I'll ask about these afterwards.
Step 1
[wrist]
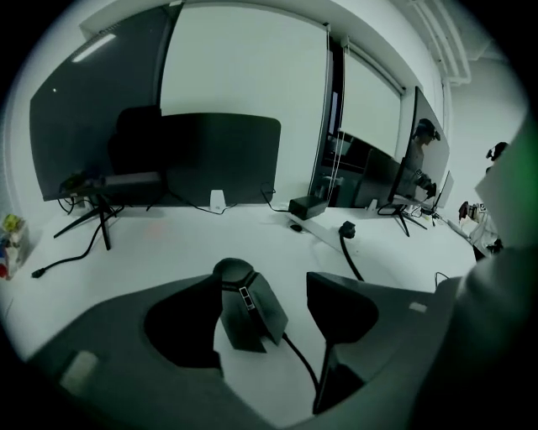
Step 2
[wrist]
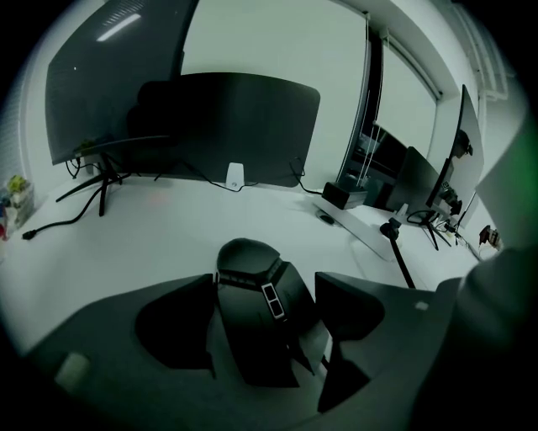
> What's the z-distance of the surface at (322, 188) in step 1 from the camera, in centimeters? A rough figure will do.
74 centimeters
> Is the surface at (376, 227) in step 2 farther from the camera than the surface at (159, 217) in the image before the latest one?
No
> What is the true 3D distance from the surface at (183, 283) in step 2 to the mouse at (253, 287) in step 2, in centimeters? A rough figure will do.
5 centimeters
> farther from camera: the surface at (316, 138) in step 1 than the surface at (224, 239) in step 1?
Yes
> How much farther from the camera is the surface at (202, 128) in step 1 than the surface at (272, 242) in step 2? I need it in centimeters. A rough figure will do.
8 centimeters
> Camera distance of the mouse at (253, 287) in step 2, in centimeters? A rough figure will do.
9 centimeters
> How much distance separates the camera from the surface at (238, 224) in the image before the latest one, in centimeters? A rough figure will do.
30 centimeters
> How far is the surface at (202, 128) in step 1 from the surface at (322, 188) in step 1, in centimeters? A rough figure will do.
70 centimeters
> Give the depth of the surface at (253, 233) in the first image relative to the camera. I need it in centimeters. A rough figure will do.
27 centimeters
